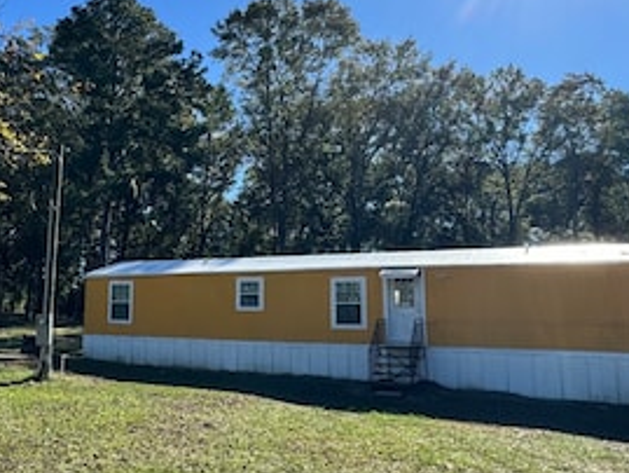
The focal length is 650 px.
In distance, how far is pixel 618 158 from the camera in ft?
118

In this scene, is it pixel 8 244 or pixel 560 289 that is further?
pixel 8 244

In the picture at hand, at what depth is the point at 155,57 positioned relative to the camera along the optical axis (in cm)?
2885

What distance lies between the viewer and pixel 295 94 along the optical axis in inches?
1230

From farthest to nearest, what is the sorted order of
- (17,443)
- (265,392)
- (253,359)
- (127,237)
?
(127,237), (253,359), (265,392), (17,443)

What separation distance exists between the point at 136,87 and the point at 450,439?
2337 centimetres

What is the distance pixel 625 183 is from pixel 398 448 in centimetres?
3271

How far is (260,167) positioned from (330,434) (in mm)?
24648

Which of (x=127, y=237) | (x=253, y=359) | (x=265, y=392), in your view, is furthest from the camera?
(x=127, y=237)

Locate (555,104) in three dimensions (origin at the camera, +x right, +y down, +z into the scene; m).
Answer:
(11.83, -6.75, 35.43)

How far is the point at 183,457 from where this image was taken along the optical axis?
750 cm

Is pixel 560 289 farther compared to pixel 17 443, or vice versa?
pixel 560 289

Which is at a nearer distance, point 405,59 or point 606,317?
point 606,317

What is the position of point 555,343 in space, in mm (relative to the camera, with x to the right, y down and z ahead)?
(4618, 2100, 13965)

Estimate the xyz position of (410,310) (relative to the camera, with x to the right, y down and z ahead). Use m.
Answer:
(1.97, 1.62, 14.98)

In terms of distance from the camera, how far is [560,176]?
1435 inches

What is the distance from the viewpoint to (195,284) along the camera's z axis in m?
16.7

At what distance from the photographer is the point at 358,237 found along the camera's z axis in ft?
109

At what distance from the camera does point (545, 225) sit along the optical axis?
37.6 meters

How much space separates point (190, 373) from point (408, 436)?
24.7ft

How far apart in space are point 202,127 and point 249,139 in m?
2.66

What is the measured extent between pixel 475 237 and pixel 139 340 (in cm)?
2288

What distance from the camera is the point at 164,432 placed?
8741 millimetres
